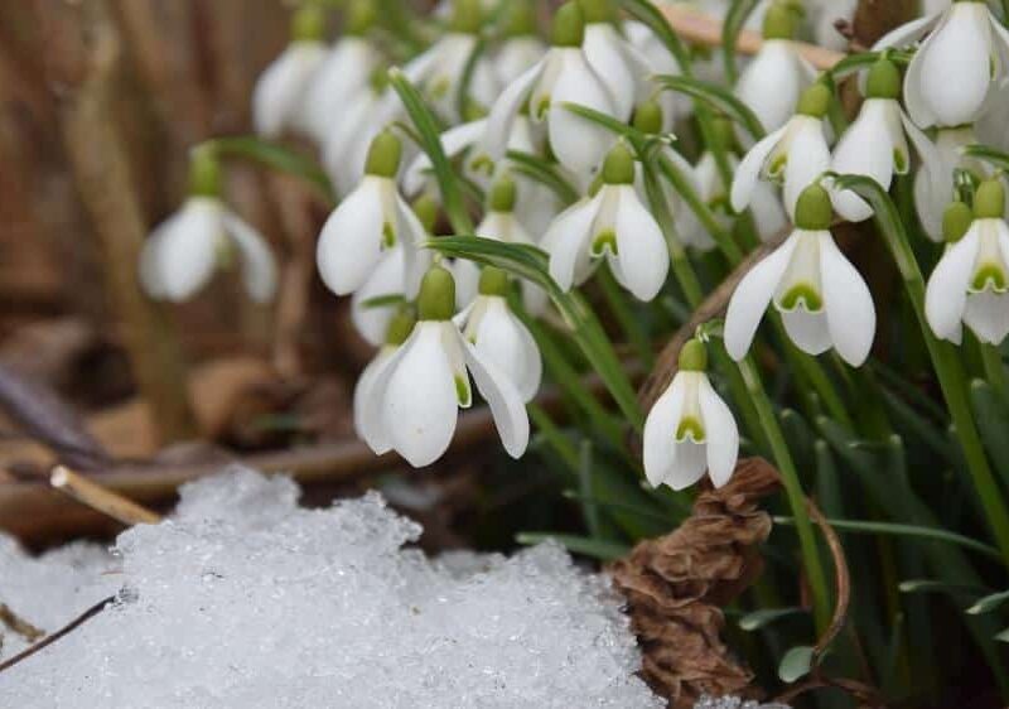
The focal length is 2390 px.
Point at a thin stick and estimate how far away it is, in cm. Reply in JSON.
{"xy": [101, 498], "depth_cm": 41.4}
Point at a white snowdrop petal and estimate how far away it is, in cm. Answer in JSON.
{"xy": [421, 398], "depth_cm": 34.7}
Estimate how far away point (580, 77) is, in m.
0.386
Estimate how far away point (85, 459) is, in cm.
46.3
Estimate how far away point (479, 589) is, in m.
0.388
